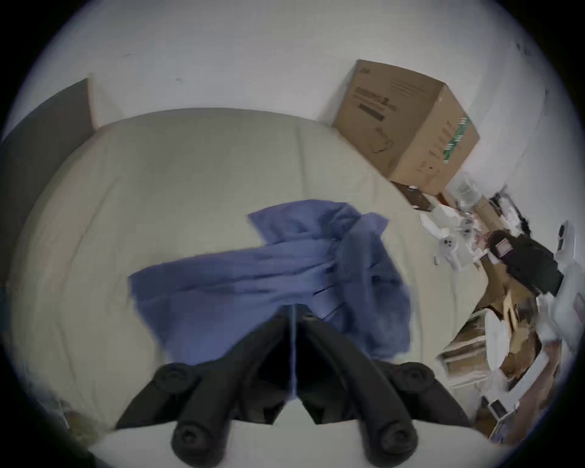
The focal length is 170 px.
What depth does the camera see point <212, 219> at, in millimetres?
281 mm
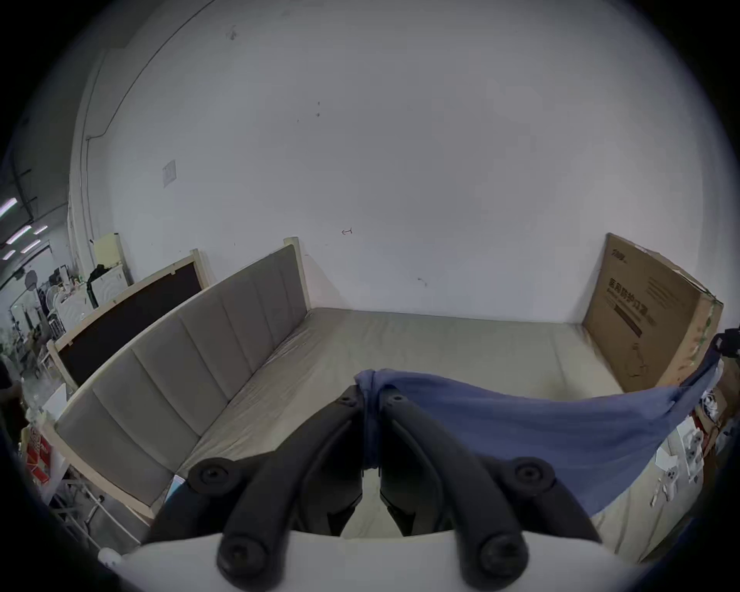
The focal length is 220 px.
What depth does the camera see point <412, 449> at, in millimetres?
63 mm
